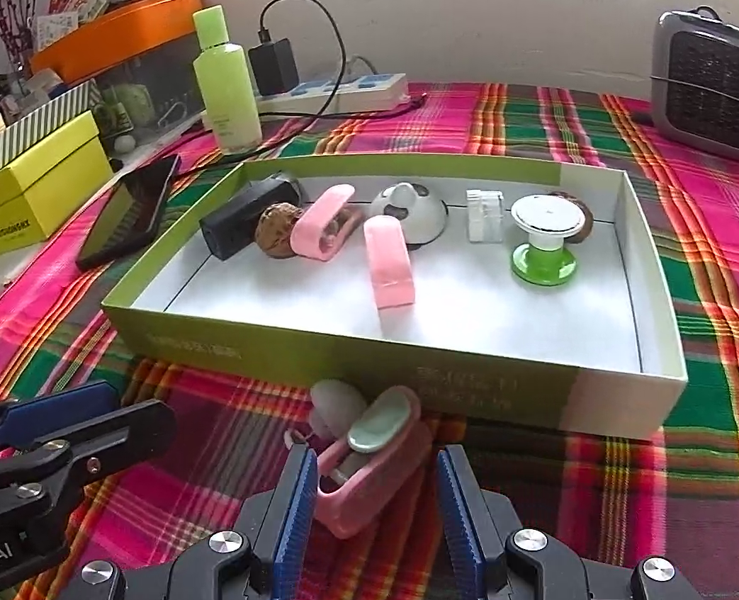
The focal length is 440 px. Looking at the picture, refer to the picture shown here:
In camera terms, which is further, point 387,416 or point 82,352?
point 82,352

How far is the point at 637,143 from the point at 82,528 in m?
0.47

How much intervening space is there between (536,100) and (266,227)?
35.4cm

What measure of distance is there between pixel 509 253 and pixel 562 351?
68mm

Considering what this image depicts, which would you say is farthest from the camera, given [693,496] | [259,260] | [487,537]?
[259,260]

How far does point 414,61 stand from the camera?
0.56 meters

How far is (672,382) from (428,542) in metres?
0.09

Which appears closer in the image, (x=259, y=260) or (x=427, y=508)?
(x=427, y=508)

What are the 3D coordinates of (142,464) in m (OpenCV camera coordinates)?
(-0.096, 0.066, 0.155)

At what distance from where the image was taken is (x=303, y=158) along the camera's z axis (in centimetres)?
26.5

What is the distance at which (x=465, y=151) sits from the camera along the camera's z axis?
0.31 meters

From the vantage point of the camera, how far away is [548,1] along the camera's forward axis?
17.62 inches

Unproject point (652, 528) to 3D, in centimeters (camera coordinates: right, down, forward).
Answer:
(9.2, 7.1, 10.5)

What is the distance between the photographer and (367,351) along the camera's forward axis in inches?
5.50

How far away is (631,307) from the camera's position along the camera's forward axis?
0.575 feet

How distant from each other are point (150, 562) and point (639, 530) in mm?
170

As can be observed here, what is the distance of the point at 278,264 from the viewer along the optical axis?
9.41 inches

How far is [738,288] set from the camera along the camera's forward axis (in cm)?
17.4

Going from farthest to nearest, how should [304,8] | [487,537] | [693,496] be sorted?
[304,8]
[693,496]
[487,537]

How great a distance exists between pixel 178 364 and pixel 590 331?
0.19 m

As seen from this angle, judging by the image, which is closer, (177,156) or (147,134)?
(177,156)

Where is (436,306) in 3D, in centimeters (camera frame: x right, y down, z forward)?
(3.0, 0.3, 19.5)

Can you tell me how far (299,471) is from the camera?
0.331 feet
